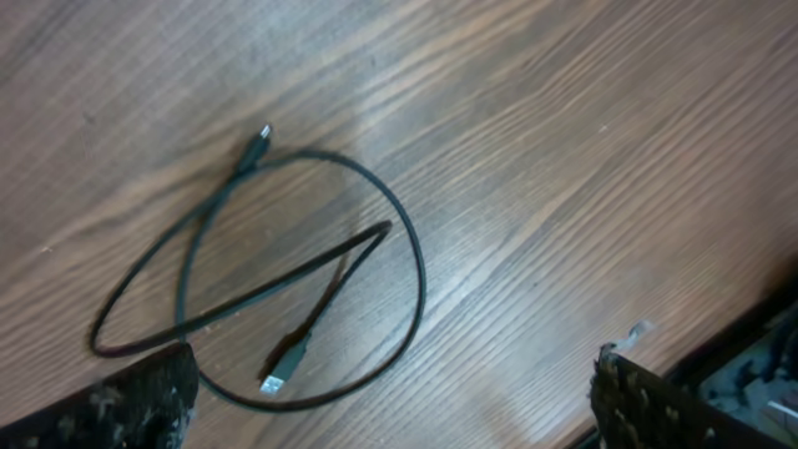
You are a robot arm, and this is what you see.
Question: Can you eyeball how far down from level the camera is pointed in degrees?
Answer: 70

